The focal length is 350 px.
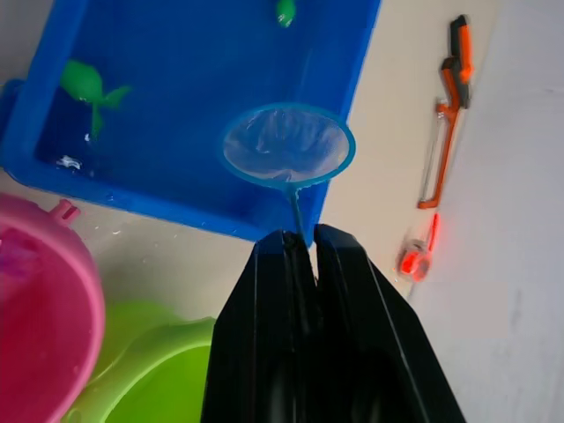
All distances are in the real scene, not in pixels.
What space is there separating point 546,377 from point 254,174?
49.3cm

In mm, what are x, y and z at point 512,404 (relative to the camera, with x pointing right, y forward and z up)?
(305, 447, -258)

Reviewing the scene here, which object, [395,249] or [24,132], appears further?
[395,249]

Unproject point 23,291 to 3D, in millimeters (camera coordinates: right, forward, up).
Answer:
(-141, 184, -45)

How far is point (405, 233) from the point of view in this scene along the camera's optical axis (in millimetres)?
507

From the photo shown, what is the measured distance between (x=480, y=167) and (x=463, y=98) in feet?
0.37

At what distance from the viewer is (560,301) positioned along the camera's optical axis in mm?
450

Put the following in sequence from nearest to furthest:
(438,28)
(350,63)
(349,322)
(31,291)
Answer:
(349,322), (31,291), (350,63), (438,28)

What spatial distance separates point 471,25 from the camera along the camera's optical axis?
1.693 ft

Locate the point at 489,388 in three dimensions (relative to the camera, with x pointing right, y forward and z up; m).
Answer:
(0.287, 0.468, -0.247)

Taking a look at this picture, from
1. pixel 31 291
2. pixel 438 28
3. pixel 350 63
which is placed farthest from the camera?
pixel 438 28

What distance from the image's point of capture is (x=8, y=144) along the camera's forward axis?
0.423 ft

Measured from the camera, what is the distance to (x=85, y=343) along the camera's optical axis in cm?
14.9

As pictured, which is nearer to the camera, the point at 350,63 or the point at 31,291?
the point at 31,291

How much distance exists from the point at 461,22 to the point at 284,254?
0.56 m

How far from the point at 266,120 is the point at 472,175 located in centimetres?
47.2

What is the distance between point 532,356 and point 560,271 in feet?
0.39

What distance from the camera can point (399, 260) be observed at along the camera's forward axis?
1.656ft

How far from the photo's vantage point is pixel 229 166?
7.34 inches

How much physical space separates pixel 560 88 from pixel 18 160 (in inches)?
24.96

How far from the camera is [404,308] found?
2.54 inches

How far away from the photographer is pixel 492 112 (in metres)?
0.55
